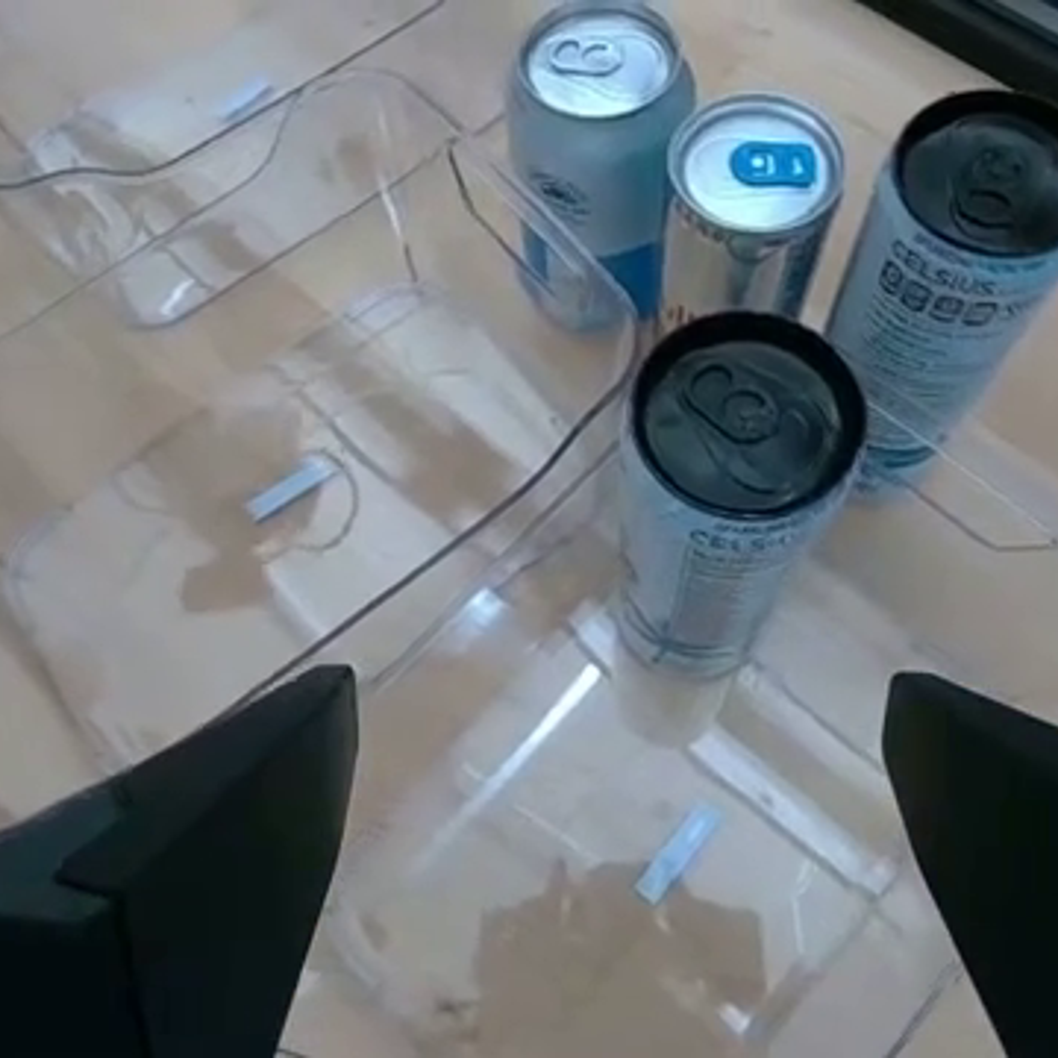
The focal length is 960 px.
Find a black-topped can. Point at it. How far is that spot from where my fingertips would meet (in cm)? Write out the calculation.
Where the fingertips would meet: at (627, 698), depth ≈ 10.9 cm
Black-topped can: at (991, 177), depth ≈ 24.5 cm
Ahead = object depth - fingertip depth = 24.5 - 10.9 = 13.6 cm
Right of the fingertips ≈ 10.8 cm
Down from the fingertips ≈ -11.1 cm
Distance = √(ahead² + right² + down²) = √(13.6² + 10.8² + (-11.1)²) = 20.6 cm
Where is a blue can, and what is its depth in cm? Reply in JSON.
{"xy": [601, 101], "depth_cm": 30.6}
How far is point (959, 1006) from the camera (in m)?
0.311
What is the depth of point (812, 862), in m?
0.331
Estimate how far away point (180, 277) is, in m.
0.443
